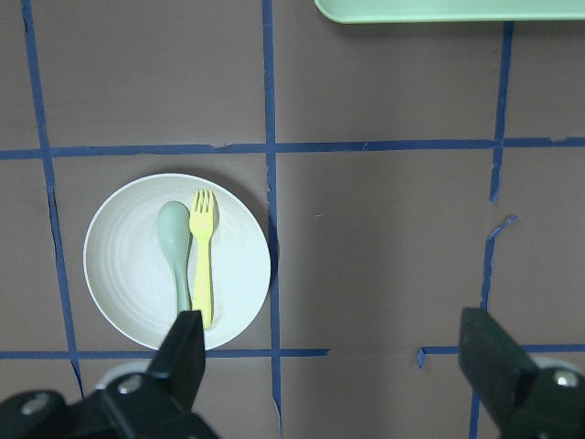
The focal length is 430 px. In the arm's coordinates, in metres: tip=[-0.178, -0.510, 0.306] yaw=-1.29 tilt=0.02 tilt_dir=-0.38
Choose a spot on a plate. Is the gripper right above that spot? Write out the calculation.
Plate: pixel (123, 265)
Where the gripper would land: (313, 201)
Error right in the picture ≈ -0.210 m
Error up in the picture ≈ -0.069 m
Picture right, in the arm's axes = (cos(yaw), sin(yaw)) = (cos(-1.29), sin(-1.29)) = (0.277, -0.961)
Picture up, in the arm's axes = (-sin(yaw), cos(yaw)) = (0.961, 0.277)
Move = error right * picture right + error up * picture up = -0.210 * (0.277, -0.961) + (-0.069) * (0.961, 0.277) = (-0.124, 0.183) m
New position = tip + move = (-0.178, -0.510) + (-0.124, 0.183) = (-0.302, -0.327) m
Distance to move = sqrt((-0.124)^2 + 0.183^2) = 0.221 m
Lined up (within 0.02 m)? 0.221 >= 0.02, so no
